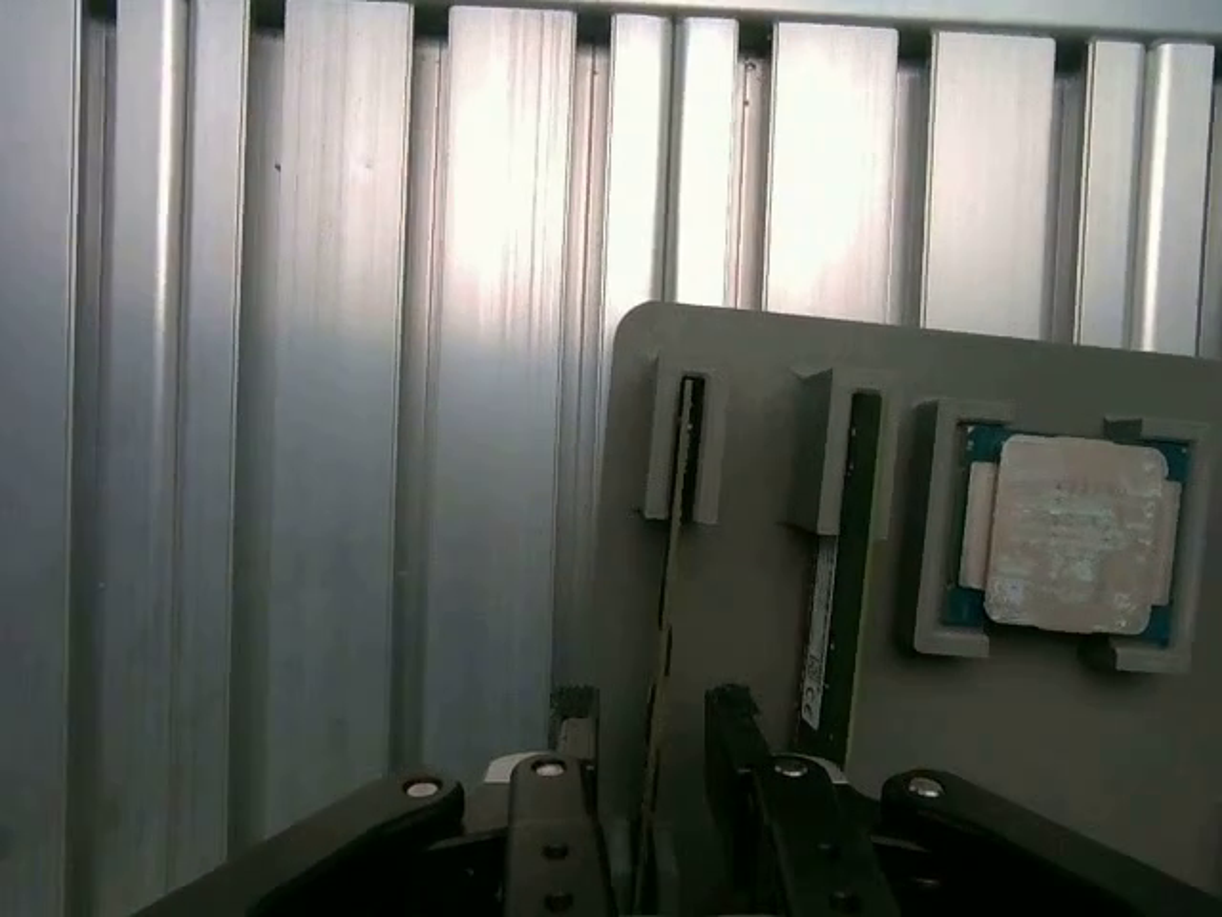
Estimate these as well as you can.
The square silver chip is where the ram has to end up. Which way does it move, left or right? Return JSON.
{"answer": "right"}
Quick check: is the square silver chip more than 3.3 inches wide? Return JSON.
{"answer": false}
